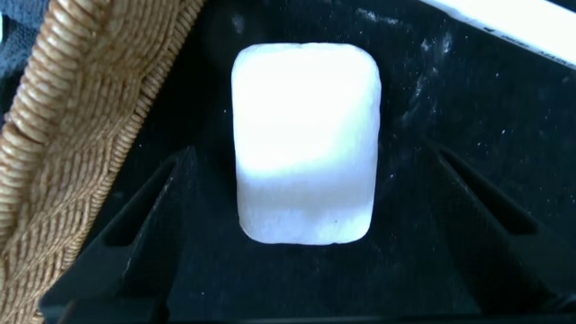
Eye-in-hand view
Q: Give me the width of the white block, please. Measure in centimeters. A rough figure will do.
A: 6cm
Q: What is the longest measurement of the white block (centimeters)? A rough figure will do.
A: 8cm
